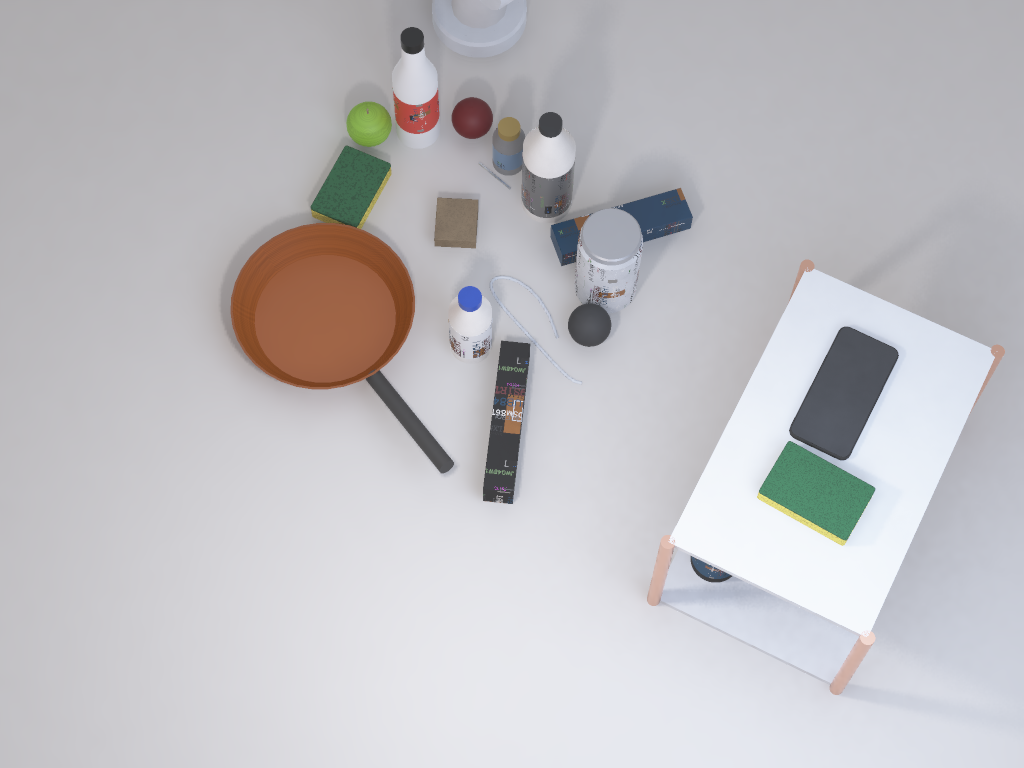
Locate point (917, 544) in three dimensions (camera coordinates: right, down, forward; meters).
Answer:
(0.512, 0.203, 2.535)

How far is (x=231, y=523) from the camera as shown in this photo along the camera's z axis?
2.537 m

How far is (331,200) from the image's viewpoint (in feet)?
8.823

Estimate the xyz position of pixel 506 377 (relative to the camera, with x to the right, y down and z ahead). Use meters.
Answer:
(-0.007, -0.008, 2.571)

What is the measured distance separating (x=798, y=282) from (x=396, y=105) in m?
0.600

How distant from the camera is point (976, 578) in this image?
8.260ft

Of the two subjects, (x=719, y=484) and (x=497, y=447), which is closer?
(x=719, y=484)

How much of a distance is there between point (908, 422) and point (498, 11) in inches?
33.33

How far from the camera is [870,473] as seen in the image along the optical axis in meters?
2.333

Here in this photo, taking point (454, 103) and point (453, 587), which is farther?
point (454, 103)

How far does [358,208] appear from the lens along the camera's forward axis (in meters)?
2.685

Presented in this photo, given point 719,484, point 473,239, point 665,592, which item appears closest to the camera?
point 719,484

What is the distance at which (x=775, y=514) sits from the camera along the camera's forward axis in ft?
7.585

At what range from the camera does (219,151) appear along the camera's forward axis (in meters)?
2.749

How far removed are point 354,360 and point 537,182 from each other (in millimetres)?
333

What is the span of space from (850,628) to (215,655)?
0.777m

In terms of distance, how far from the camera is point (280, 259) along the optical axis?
104.94 inches
